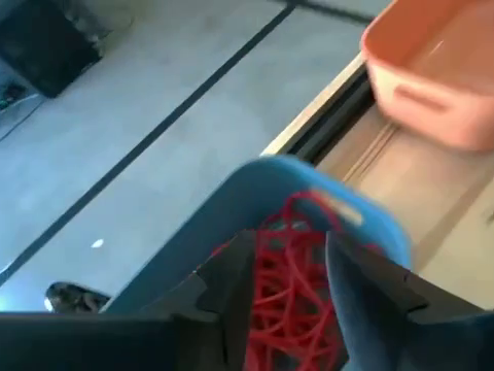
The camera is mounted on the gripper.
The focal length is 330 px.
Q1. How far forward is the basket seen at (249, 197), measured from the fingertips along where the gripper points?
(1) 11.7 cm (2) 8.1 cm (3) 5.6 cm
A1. 2

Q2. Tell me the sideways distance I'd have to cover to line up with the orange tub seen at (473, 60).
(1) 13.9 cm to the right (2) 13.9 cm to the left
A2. 1

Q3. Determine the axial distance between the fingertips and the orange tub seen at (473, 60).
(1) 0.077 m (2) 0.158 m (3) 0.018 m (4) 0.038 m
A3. 2

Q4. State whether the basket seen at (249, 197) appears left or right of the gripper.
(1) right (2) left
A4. 2

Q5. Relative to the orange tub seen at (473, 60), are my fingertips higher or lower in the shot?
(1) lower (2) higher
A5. 1

